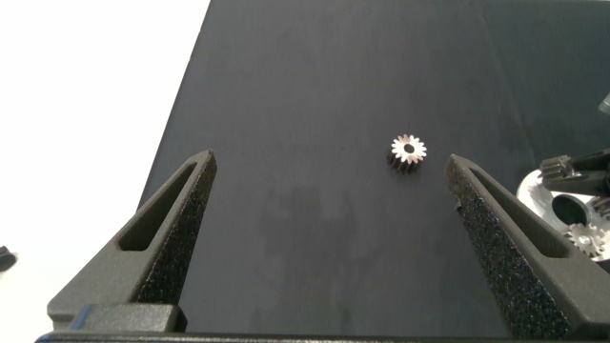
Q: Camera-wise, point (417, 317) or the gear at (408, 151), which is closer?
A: Point (417, 317)
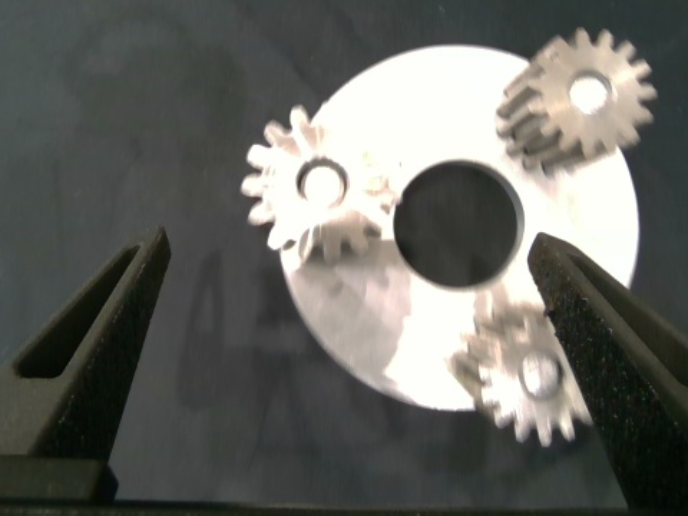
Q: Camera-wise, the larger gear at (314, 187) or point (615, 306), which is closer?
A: Point (615, 306)
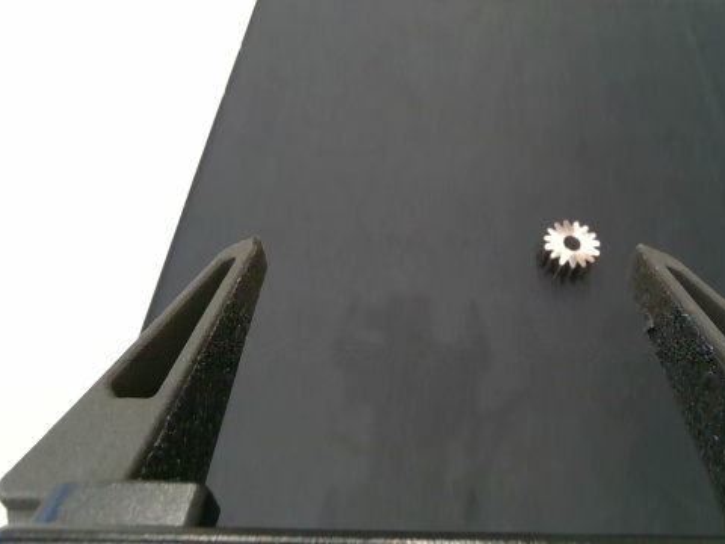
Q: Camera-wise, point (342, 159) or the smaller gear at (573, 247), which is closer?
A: The smaller gear at (573, 247)
